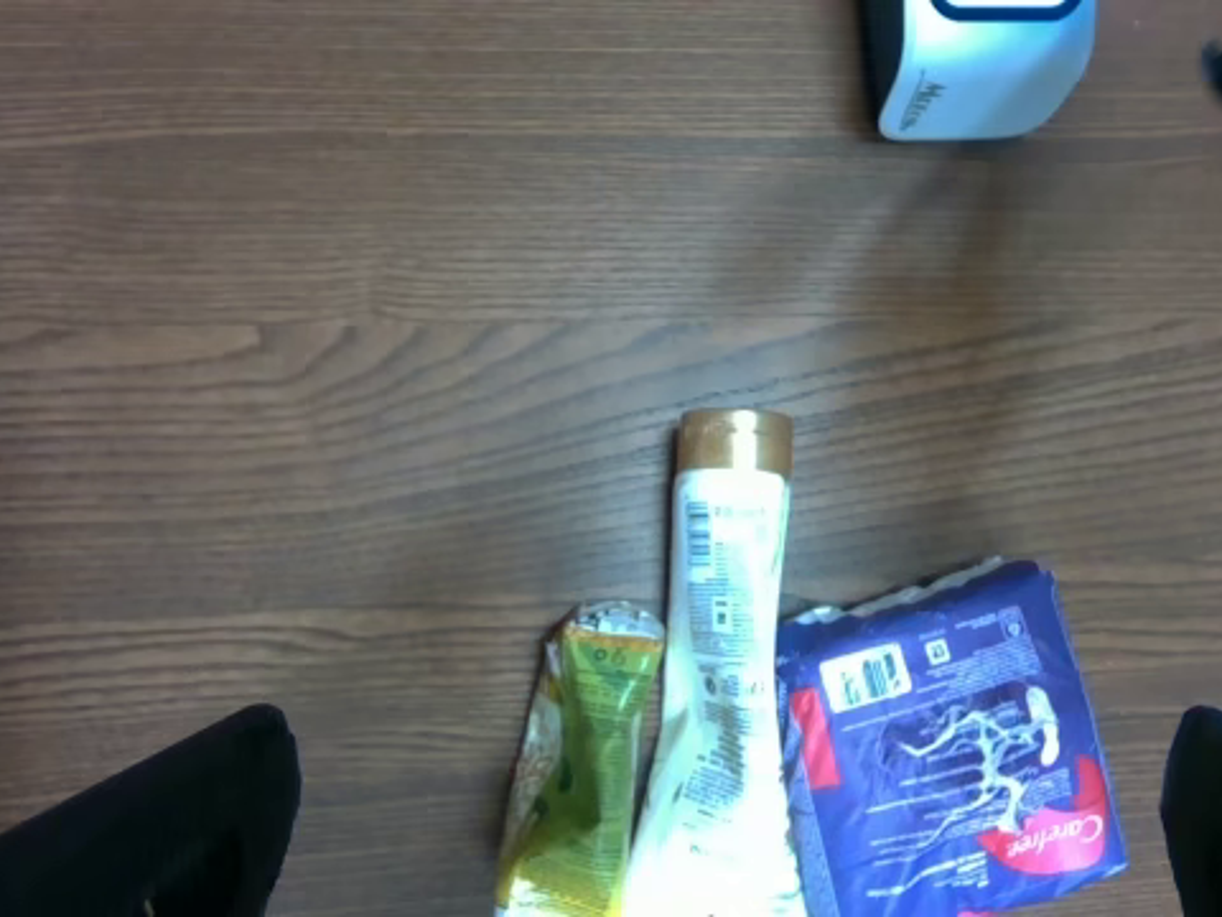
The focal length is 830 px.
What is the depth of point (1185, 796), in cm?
9.0
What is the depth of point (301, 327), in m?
0.361
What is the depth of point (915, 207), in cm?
40.7
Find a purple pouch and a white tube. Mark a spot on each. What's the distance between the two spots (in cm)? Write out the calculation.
Purple pouch: pixel (948, 775), depth ~ 31.0 cm
White tube: pixel (709, 867), depth ~ 31.6 cm
Difference in the image plane ~ 9.8 cm
Depth difference = 31.6 - 31.0 = 0.6 cm
Total distance = sqrt(difference in the image plane**2 + depth difference**2) = sqrt(9.8**2 + 0.6**2) = 9.8 cm
